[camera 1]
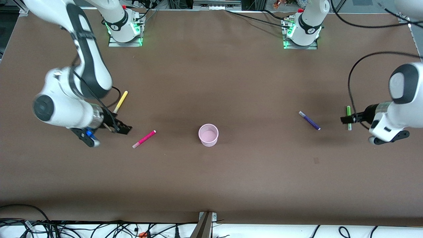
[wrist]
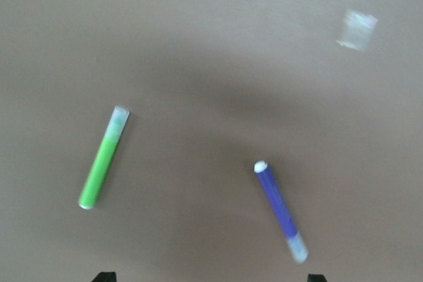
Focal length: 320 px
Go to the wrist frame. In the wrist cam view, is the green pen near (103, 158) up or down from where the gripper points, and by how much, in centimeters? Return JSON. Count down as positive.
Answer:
{"down_cm": -4.6}
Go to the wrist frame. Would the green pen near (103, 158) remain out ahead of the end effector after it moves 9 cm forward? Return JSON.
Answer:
{"answer": true}
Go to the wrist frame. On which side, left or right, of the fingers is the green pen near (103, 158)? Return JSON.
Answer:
{"answer": "left"}
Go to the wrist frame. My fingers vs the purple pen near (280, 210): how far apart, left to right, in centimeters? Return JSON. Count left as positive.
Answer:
{"left_cm": -6.2}
